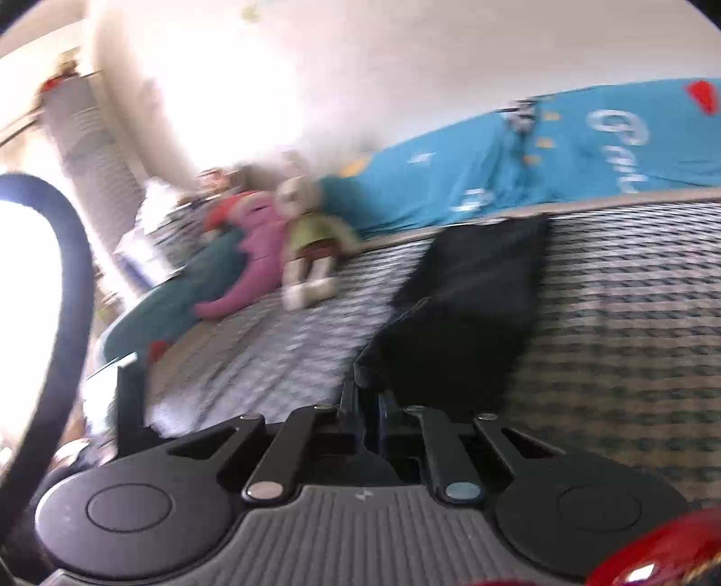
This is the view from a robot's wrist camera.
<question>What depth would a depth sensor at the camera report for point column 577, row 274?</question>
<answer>30.3 centimetres</answer>
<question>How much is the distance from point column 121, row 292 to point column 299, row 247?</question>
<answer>123.8 centimetres</answer>
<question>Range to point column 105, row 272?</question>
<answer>128.5 centimetres</answer>
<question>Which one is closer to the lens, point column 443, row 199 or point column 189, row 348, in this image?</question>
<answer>point column 443, row 199</answer>
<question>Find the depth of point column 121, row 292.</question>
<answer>132.2 centimetres</answer>
